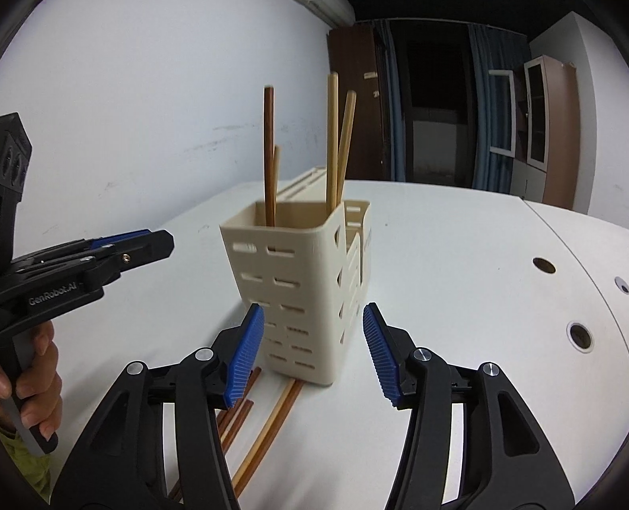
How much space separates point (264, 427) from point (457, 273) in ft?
1.156

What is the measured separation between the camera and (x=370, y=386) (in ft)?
0.720

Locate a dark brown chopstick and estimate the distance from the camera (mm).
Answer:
(269, 156), 163 mm

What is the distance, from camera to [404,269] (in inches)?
14.92

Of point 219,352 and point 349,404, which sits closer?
point 219,352

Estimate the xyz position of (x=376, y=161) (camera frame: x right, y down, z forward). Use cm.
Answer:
(57.8, -86.4, 210.7)

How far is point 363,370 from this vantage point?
238 mm

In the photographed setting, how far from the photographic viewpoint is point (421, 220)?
1.753ft

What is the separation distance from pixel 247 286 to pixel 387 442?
0.183 metres

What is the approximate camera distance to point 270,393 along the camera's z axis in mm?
213

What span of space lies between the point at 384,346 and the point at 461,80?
3.524 metres

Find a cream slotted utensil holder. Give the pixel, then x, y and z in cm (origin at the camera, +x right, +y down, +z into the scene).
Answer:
(310, 284), at (-0.3, 1.8, 14.6)

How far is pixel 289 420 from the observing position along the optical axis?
18.8 centimetres

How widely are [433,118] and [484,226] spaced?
296.0cm

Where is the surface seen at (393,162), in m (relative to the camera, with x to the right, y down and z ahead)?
(1.002, -1.170, 2.823)

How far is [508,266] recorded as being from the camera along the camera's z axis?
0.346 meters

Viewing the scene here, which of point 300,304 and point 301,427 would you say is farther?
point 301,427

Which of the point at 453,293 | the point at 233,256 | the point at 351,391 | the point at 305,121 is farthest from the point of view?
the point at 305,121

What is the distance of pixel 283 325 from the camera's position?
17.5cm
